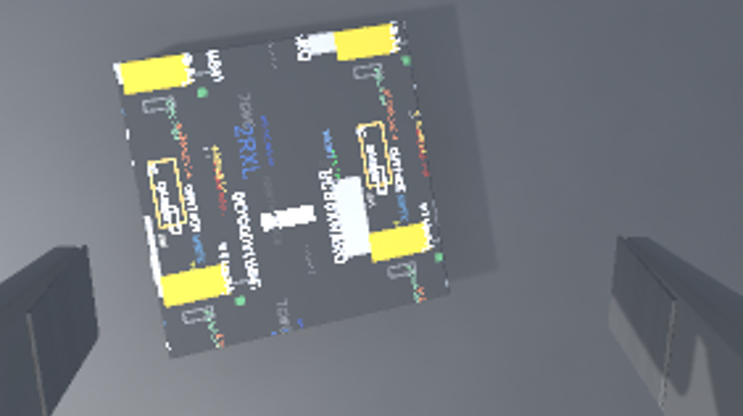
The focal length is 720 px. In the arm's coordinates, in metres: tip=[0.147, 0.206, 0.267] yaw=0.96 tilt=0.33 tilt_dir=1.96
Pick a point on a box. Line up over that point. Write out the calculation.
Box: pixel (283, 185)
Going straight down, the gripper lands at: (267, 188)
Error right in the picture ≈ 0.008 m
Error up in the picture ≈ 0.001 m
Picture right, in the arm's axes = (cos(yaw), sin(yaw)) = (cos(0.96), sin(0.96)) = (0.574, 0.819)
Picture up, in the arm's axes = (-sin(yaw), cos(yaw)) = (-0.819, 0.574)
Move = error right · picture right + error up · picture up = 0.008 · (0.574, 0.819) + 0.001 · (-0.819, 0.574) = (0.004, 0.007) m
New position = tip + move = (0.147, 0.206) + (0.004, 0.007) = (0.151, 0.213) m
Distance to move = √(0.004² + 0.007²) = 0.008 m
Lined up already (within 0.02 m)? 0.008 < 0.02, so yes
